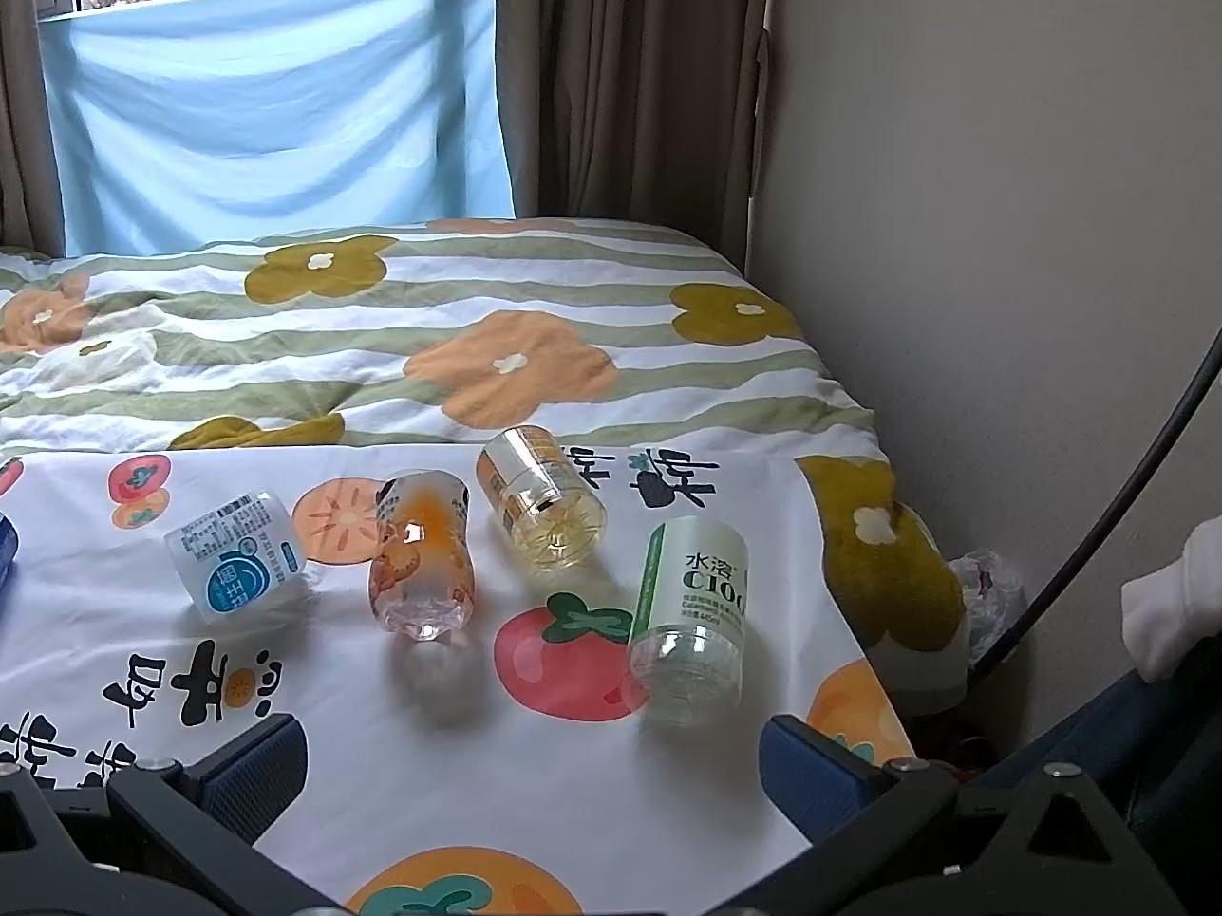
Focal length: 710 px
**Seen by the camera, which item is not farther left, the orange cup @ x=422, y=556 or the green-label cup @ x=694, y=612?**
the green-label cup

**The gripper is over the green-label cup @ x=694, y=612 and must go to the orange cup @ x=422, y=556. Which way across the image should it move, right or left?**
left

